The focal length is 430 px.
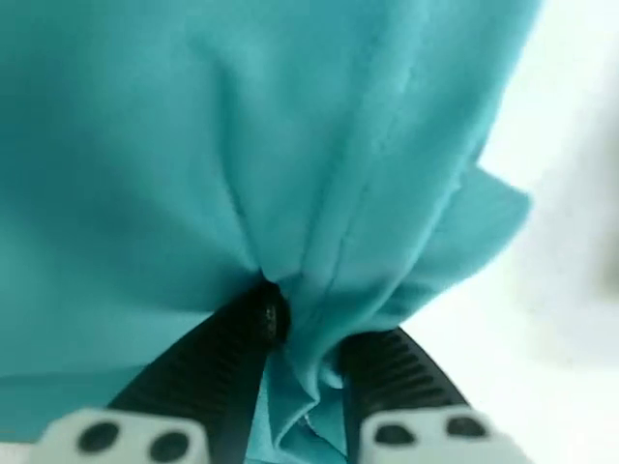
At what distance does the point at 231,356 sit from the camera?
97 millimetres

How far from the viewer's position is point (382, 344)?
0.336ft

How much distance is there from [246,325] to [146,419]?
0.04 metres

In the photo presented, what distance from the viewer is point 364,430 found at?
2.98 inches

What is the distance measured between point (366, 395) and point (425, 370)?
0.051 feet

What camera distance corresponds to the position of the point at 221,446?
80mm

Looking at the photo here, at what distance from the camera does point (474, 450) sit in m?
0.07

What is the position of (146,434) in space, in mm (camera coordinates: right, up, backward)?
(-29, -34, -73)

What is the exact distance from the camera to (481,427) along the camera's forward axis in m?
0.08

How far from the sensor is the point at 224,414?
8.2 cm

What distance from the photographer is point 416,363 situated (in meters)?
0.10

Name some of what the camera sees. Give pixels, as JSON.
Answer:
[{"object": "teal shirt", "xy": [242, 144]}]

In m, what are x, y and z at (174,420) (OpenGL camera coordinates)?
(-0.025, -0.033, -0.076)

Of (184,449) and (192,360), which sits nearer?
(184,449)
